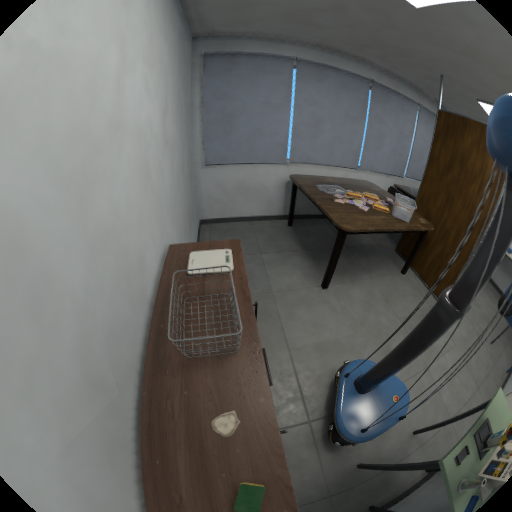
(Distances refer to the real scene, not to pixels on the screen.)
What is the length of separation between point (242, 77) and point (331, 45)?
1.200 metres

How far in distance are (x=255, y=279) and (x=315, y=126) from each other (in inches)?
81.92

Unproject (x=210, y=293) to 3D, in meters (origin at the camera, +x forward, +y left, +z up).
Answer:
(0.821, 0.189, -0.156)

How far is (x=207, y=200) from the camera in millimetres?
2667

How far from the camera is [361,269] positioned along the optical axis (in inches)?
86.62

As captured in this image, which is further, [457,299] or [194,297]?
[194,297]

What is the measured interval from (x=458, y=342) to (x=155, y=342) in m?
2.721

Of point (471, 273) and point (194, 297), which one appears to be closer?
point (471, 273)

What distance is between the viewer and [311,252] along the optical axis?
2425 millimetres

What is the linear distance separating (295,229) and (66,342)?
2.806 metres

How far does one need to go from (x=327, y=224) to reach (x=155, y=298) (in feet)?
9.088

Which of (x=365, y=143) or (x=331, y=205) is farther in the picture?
(x=365, y=143)

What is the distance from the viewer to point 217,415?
18.10 inches

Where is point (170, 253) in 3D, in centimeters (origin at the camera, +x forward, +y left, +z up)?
(104.3, 46.7, 1.4)

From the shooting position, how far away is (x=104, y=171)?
42.9 cm

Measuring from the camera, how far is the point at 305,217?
10.122 ft

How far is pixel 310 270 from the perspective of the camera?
7.113 feet

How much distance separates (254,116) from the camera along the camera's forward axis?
2.042 meters

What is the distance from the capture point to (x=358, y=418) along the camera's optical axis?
783 mm

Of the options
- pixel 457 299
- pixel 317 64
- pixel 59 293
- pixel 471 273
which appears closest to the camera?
pixel 59 293

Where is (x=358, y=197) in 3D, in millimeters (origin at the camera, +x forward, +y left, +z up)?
(1893, -1078, 615)

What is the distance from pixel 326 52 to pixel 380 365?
3.221 m

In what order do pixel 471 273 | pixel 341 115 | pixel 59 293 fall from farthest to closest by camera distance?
pixel 341 115, pixel 471 273, pixel 59 293
